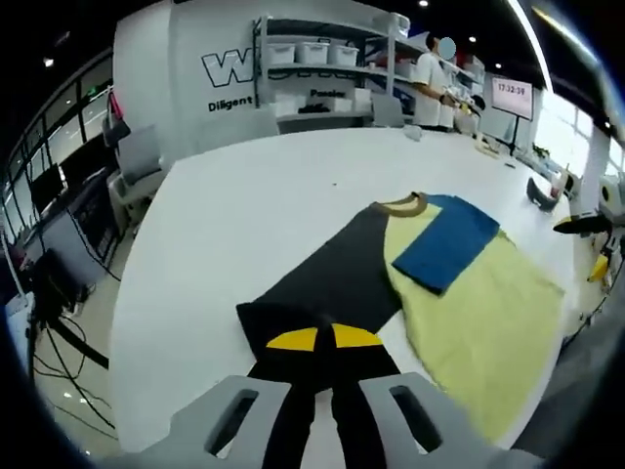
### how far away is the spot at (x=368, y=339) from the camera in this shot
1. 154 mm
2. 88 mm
2

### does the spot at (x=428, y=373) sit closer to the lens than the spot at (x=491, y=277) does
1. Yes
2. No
1

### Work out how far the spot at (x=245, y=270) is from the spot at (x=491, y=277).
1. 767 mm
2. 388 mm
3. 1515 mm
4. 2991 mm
2

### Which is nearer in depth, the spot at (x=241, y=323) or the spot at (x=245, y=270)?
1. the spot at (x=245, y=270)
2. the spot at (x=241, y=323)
2

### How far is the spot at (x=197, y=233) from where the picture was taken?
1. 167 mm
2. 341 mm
2

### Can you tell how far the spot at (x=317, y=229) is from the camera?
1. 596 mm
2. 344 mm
2

